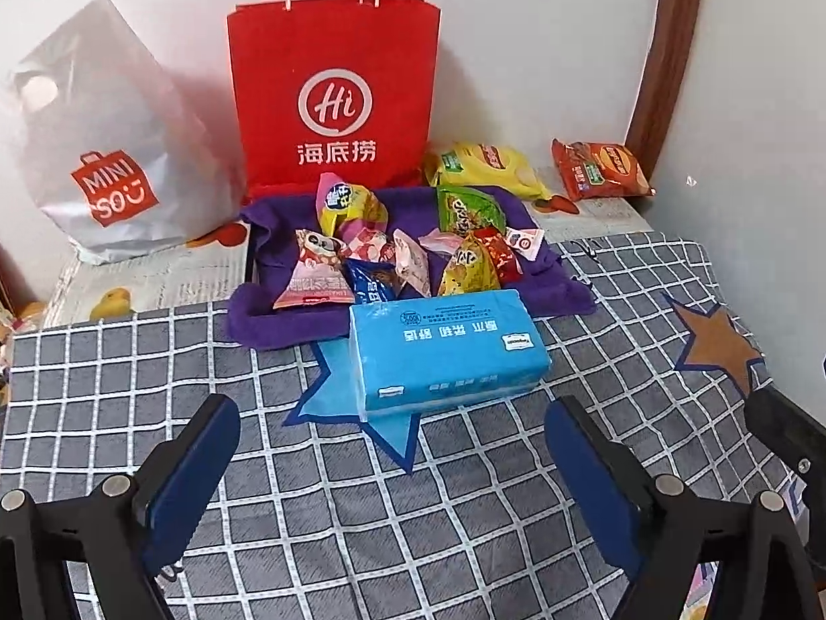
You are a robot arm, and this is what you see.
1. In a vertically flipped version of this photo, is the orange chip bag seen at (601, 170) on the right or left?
Right
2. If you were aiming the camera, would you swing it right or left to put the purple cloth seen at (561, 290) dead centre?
Right
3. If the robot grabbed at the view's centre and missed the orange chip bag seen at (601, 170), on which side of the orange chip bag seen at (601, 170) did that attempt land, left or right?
Left
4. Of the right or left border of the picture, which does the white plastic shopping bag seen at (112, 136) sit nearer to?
Left
